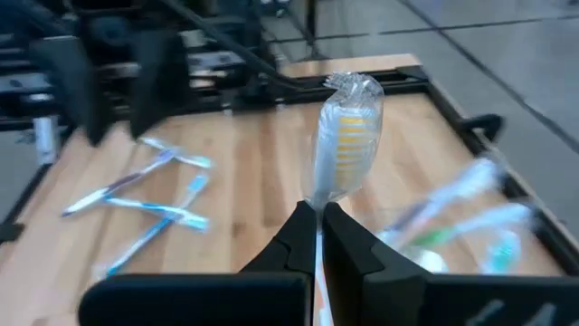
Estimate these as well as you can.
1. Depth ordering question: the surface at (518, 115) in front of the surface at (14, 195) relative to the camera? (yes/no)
No.
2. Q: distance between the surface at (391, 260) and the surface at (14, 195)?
Around 61.3 centimeters.
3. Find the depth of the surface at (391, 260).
Around 6.4 centimeters.
